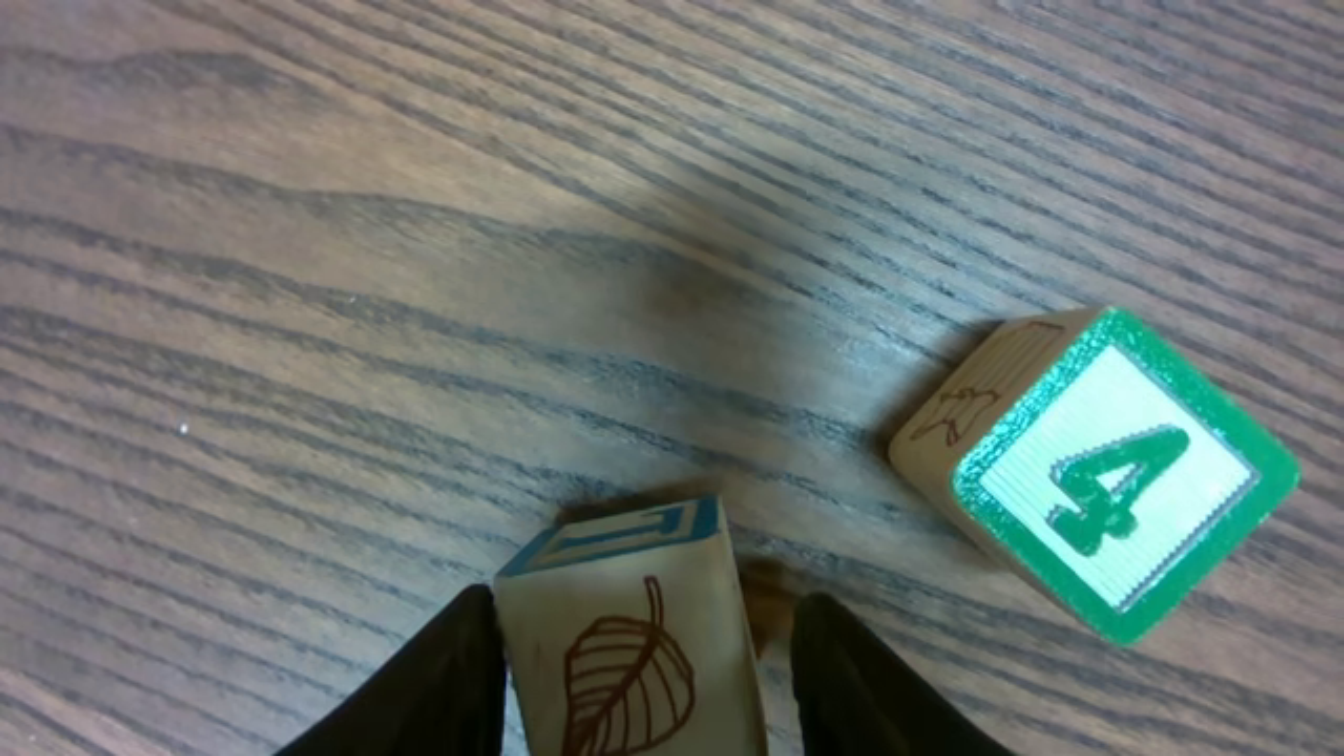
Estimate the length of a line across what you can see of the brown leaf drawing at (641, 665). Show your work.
Physical size ≈ 1.5 cm
Endpoints: (565, 665), (689, 665)
Apparent size = 689 − 565 = 124 px
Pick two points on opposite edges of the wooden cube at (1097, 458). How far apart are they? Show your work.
Physical size ≈ 3.1 cm
Endpoints: (1004, 561), (1185, 362)
Apparent size = √((1185 − 1004)² + (561 − 362)²) = 269 px
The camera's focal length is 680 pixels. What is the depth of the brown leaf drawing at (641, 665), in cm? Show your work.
Distance from the camera = focal length × physical size / apparent size = 680 × 1.5 / 124 = 8.2 cm
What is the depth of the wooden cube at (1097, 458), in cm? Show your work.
Distance from the camera = focal length × physical size / apparent size = 680 × 3.1 / 269 = 7.8 cm
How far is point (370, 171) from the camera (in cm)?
11.7
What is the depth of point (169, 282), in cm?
12.1
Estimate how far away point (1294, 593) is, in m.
0.106
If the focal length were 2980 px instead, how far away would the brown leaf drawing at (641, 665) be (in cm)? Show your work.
Distance from the camera = focal length × physical size / apparent size = 2980 × 1.5 / 124 = 36.0 cm
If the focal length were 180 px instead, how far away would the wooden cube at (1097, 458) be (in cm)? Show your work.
Distance from the camera = focal length × physical size / apparent size = 180 × 3.1 / 269 = 2.1 cm
